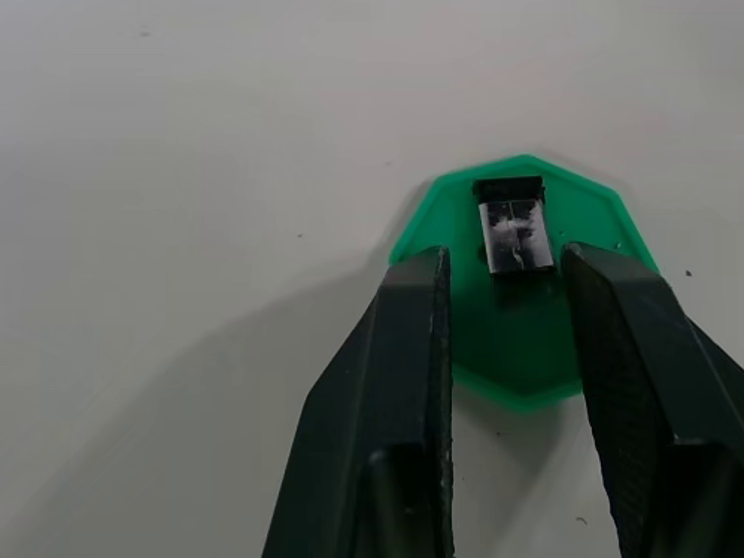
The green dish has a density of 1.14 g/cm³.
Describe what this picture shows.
Two dark gripper jaws are open over a green, many-sided dish with a small black block that has a shiny face, on a pale surface.

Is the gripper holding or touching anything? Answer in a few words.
Nothing clearly held; the jaws are open.

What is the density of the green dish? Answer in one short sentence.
The green dish has a density of 1.14 g/cm³.

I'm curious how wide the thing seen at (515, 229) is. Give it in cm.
1.2 cm

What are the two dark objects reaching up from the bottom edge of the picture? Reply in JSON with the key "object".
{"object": "gripper jaws"}

